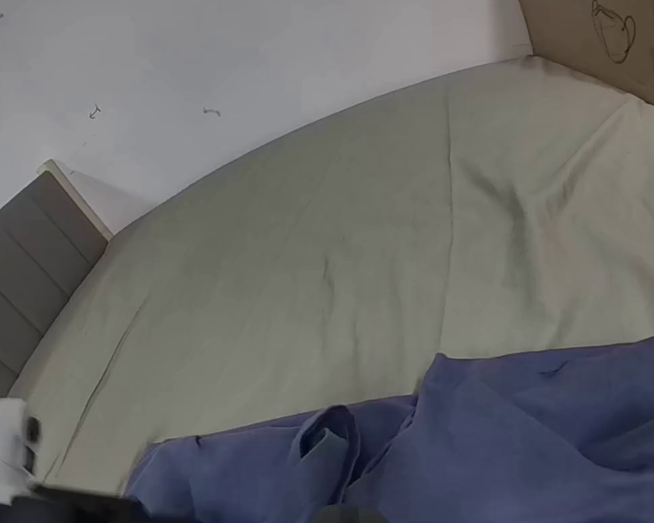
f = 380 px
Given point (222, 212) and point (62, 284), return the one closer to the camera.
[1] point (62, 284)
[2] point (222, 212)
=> 2
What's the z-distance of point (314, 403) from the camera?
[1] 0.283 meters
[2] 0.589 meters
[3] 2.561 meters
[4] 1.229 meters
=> 1
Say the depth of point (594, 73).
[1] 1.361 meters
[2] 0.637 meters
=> 2
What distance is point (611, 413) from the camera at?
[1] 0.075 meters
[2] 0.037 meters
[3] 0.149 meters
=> 3
